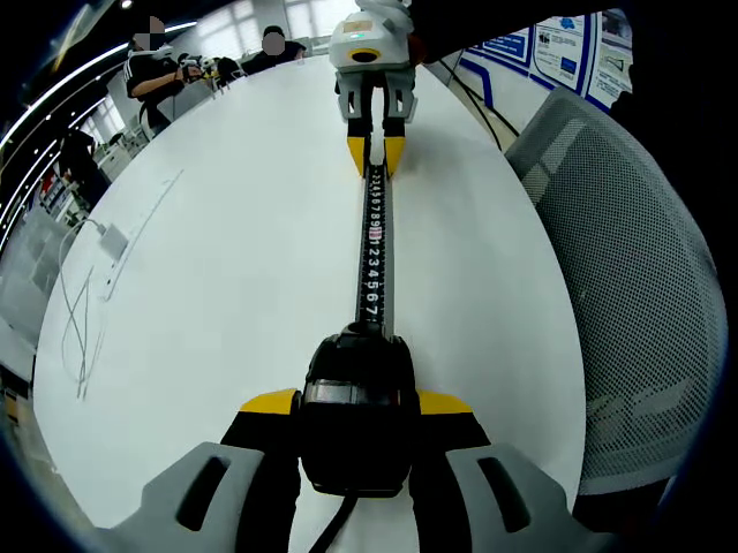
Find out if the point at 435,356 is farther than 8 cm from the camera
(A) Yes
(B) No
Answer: (A)
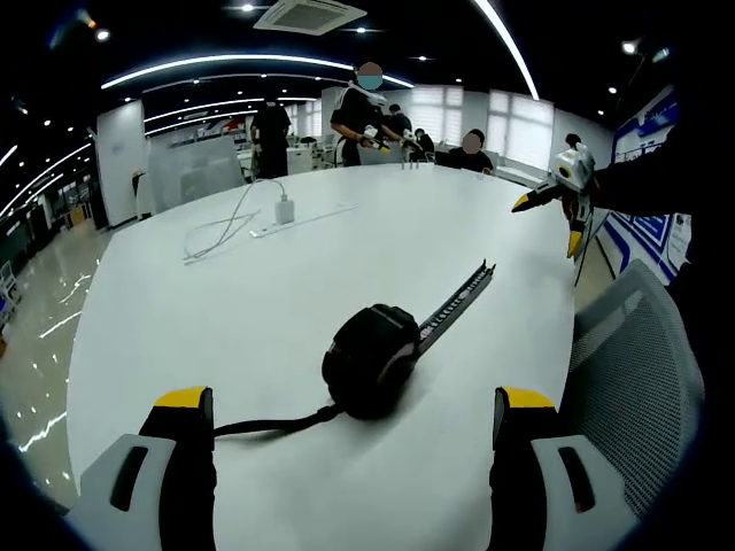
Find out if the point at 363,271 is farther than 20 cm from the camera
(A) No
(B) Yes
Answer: (B)
